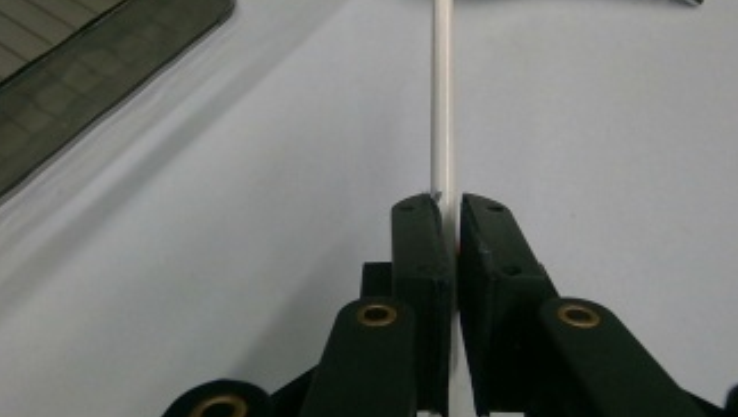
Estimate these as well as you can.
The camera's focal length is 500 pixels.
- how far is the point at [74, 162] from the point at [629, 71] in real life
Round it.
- 0.21 m
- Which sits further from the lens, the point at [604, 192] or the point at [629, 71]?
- the point at [629, 71]
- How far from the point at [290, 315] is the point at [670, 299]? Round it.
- 0.12 m
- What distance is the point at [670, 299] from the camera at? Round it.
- 0.15 m
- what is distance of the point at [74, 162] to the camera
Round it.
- 0.17 m
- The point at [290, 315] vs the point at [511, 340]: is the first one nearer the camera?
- no
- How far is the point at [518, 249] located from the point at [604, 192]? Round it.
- 0.10 m
